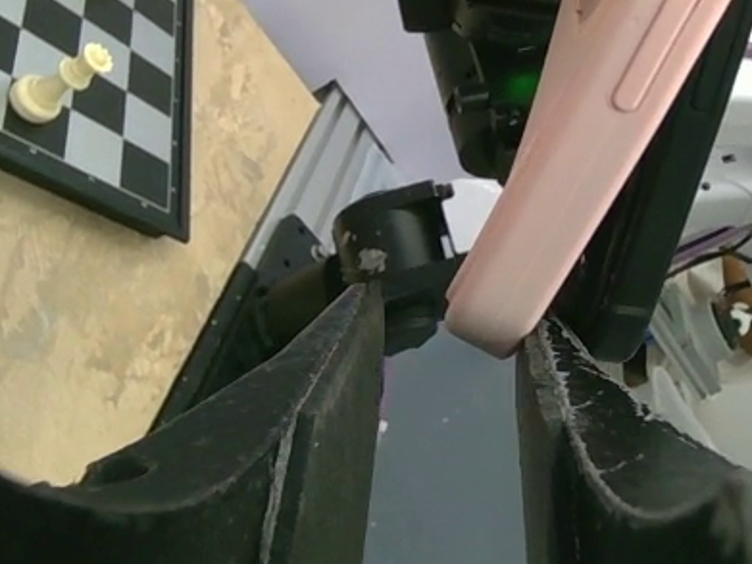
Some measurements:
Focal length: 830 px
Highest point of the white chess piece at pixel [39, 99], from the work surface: 73 mm
